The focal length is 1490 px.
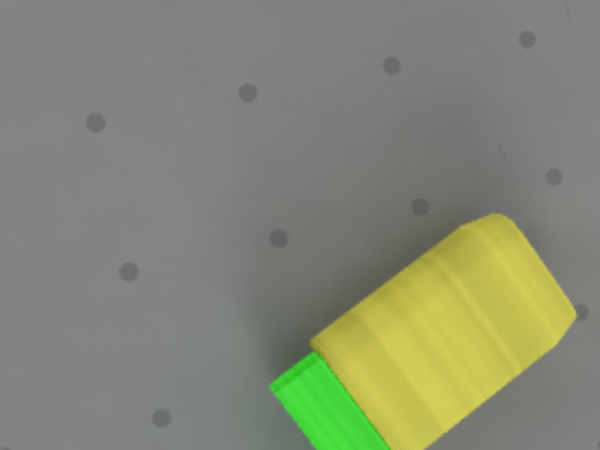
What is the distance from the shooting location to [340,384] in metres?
0.26

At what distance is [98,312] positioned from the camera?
271 mm

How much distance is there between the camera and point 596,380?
0.936ft

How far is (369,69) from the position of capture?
275 mm

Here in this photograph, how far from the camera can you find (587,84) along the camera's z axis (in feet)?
0.92

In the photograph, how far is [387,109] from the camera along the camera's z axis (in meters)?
0.28

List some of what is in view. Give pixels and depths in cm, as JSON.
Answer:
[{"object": "plug", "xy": [424, 351], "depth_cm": 26.1}]
